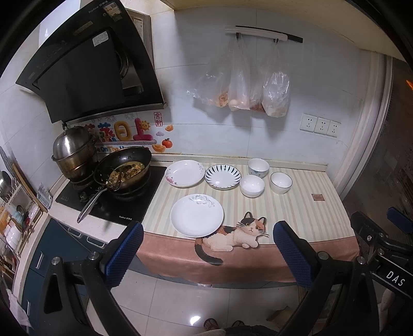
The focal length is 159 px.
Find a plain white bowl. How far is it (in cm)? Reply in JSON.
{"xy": [252, 185], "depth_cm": 77.1}
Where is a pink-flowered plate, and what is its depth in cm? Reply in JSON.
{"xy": [184, 173], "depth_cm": 87.4}
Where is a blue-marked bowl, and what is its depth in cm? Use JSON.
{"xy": [258, 167], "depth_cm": 85.7}
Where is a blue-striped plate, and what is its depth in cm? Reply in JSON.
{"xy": [222, 176], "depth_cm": 85.1}
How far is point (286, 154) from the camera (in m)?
0.846
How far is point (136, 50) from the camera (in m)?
0.397
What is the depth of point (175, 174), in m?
0.871
